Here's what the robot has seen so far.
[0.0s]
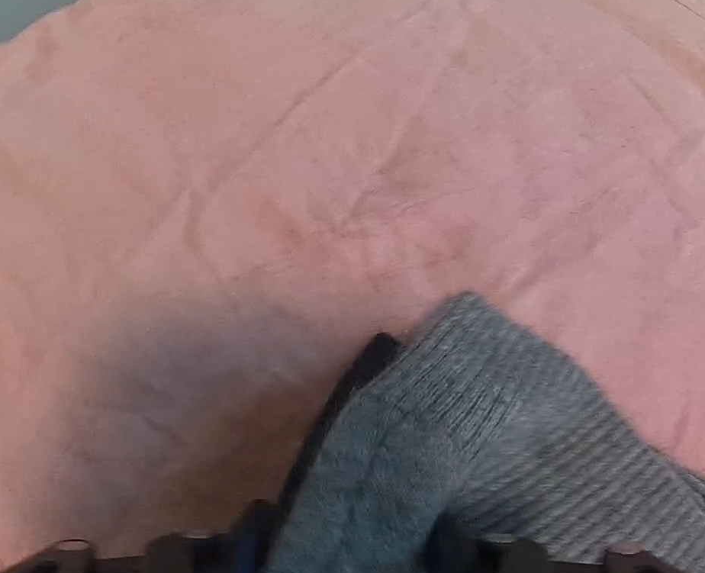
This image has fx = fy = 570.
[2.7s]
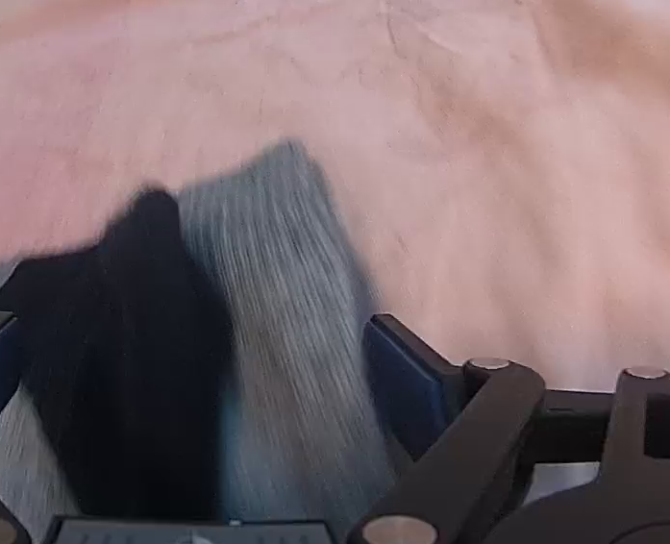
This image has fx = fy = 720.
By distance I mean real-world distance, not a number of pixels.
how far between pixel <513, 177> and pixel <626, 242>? 3.9 centimetres
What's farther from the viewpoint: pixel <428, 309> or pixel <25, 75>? pixel <25, 75>
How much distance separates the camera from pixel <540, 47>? 20.1 centimetres
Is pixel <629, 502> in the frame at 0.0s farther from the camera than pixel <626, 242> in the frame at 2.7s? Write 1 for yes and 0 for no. 0
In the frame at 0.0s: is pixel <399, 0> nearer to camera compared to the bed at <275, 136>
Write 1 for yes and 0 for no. 0
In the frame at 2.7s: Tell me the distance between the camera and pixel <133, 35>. 34.6 centimetres
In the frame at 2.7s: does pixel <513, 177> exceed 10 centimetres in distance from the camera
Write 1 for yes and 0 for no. 1
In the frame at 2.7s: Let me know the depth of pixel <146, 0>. 35.3 centimetres
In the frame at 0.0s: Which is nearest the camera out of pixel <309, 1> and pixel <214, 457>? pixel <214, 457>
